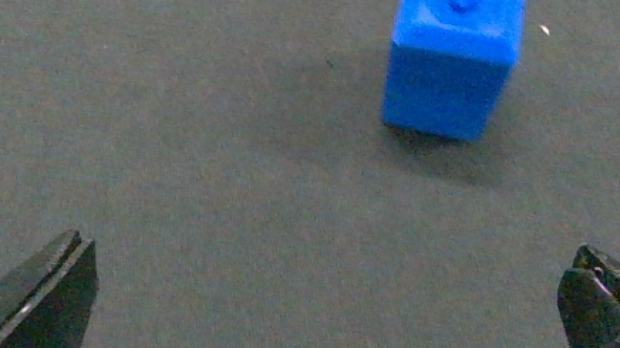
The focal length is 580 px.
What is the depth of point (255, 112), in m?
0.288
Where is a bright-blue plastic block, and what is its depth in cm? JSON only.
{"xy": [455, 37], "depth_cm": 21.6}
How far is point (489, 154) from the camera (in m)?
0.268
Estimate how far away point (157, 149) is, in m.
0.282
